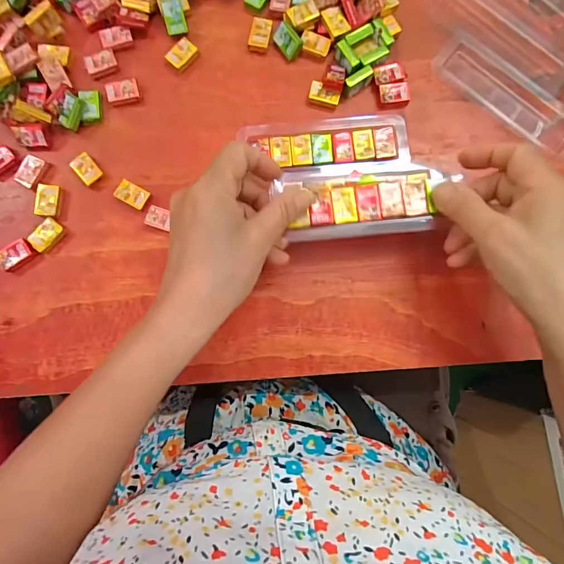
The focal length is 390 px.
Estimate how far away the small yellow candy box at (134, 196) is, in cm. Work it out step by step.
Endpoints: (117, 186), (146, 202)
Real size: about 2.7 cm
Apparent size = sqrt((146 - 117)^2 + (202 - 186)^2) = 33 px
Distance = focal length * real size / apparent size = 390 * 2.7 / 33 = 31.9 cm
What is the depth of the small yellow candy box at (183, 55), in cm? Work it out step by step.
Endpoints: (192, 43), (171, 65)
Real size: about 2.6 cm
Apparent size = sqrt((192 - 171)^2 + (65 - 43)^2) = 30 px
Distance = focal length * real size / apparent size = 390 * 2.6 / 30 = 33.8 cm
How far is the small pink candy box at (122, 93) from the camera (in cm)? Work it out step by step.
Endpoints: (105, 96), (138, 88)
Real size: about 2.8 cm
Apparent size = sqrt((138 - 105)^2 + (96 - 88)^2) = 34 px
Distance = focal length * real size / apparent size = 390 * 2.8 / 34 = 32.1 cm
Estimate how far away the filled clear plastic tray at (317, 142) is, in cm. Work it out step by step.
Endpoints: (236, 139), (405, 123)
Real size: about 14.1 cm
Apparent size = sqrt((405 - 236)^2 + (139 - 123)^2) = 170 px
Distance = focal length * real size / apparent size = 390 * 14.1 / 170 = 32.3 cm
